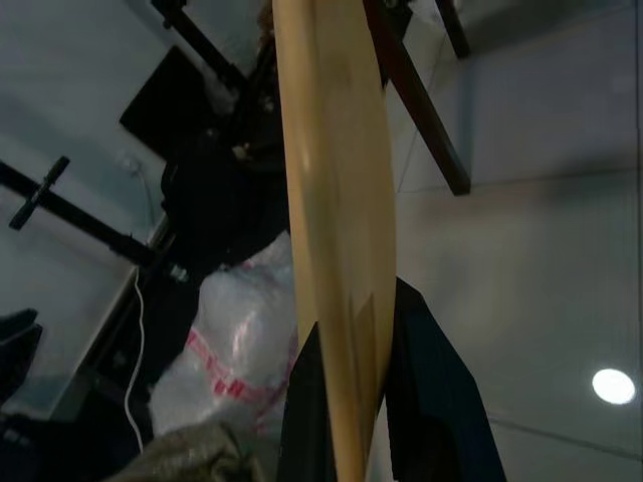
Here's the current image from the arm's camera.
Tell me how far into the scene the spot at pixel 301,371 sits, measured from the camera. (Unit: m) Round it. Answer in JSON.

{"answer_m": 0.07}

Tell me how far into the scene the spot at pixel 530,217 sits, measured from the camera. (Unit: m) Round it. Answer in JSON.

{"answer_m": 0.82}

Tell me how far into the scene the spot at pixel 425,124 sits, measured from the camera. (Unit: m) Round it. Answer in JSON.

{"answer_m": 0.81}

